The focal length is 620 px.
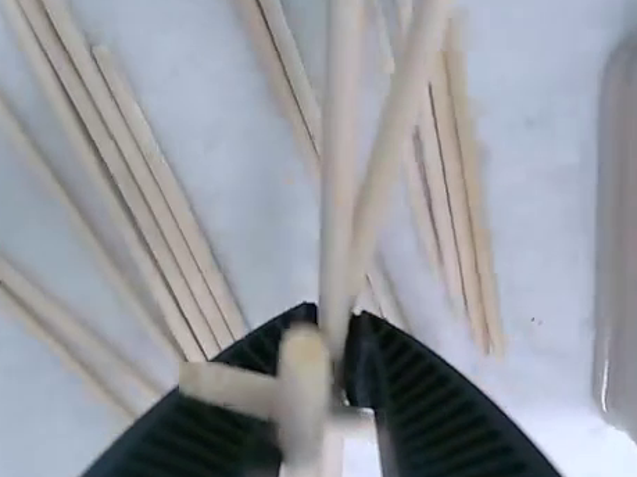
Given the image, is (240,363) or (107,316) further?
(107,316)

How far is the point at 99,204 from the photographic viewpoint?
0.202 meters

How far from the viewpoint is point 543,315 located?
210 mm

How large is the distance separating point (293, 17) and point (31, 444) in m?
0.174

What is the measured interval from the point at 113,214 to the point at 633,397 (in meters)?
0.178

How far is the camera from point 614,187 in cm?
19.4

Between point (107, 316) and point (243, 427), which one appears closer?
point (243, 427)

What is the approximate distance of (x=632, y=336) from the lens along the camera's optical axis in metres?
0.195

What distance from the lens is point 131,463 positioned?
0.301ft

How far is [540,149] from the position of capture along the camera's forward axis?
0.191m

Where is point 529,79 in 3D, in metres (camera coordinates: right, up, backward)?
(0.063, 0.048, -0.184)

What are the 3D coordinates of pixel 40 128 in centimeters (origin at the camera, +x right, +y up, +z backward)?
(-8.2, 3.3, -19.5)

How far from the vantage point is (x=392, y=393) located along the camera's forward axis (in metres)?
0.109

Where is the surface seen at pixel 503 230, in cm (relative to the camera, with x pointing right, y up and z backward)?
(6.0, 0.3, -20.0)

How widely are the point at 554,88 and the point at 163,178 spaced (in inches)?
4.79

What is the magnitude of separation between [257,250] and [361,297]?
0.124 feet

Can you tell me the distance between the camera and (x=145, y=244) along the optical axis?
20.6 centimetres

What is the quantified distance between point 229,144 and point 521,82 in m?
0.090

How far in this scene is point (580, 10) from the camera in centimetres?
17.7

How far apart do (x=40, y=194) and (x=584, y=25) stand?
0.171 metres

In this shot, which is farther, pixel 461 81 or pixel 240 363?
pixel 461 81
